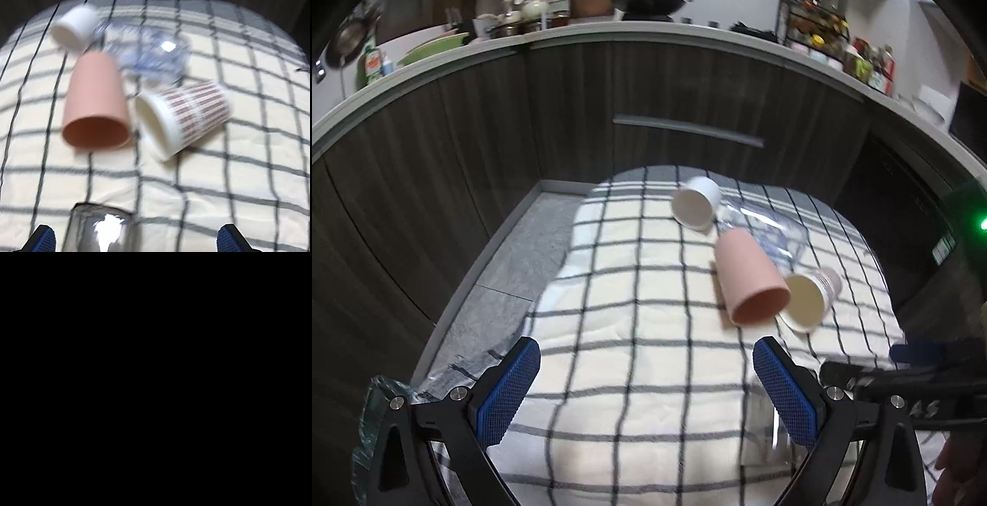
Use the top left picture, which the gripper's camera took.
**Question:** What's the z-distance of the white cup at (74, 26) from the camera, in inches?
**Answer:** 11.0 inches

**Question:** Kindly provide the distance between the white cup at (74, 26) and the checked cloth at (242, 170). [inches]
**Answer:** 11.3 inches

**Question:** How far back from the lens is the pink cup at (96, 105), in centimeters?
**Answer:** 20.4 centimeters

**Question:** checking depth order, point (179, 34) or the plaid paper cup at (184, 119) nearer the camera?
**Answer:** the plaid paper cup at (184, 119)

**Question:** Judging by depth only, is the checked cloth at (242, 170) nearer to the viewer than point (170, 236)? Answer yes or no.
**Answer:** no

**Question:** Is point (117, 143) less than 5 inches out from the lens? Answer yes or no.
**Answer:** no

